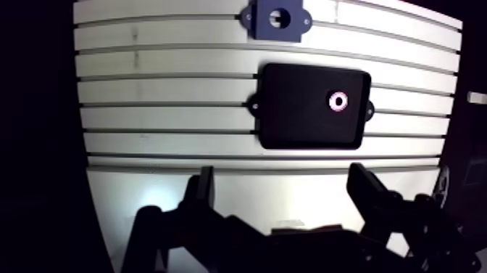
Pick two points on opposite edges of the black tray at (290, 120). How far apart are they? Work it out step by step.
True size ≈ 15.3 cm
Edge pixels: (308, 64), (308, 149)
Apparent size = 149 − 64 = 85 px
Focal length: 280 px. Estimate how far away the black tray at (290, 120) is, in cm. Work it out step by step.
Distance = focal length × true size / apparent size = 280 × 15.3 / 85 = 50.4 cm
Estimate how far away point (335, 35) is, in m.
0.440
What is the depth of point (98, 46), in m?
0.431
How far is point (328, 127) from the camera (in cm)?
49.2
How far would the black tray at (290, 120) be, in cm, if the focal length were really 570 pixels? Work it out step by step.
Distance = focal length × true size / apparent size = 570 × 15.3 / 85 = 102.6 cm
